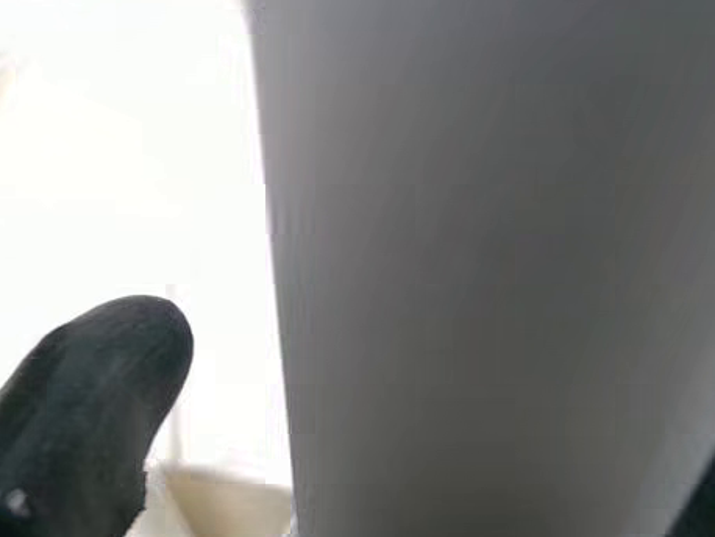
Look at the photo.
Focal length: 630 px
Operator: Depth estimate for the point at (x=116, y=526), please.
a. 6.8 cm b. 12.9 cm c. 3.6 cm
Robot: a
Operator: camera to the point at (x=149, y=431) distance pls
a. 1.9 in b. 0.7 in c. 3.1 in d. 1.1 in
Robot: c
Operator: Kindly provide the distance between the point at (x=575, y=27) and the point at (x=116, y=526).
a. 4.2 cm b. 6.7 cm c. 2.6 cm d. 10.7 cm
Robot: b
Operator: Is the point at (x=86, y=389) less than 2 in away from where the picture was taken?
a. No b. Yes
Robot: a
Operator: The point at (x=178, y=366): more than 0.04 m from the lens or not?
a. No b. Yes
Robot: b
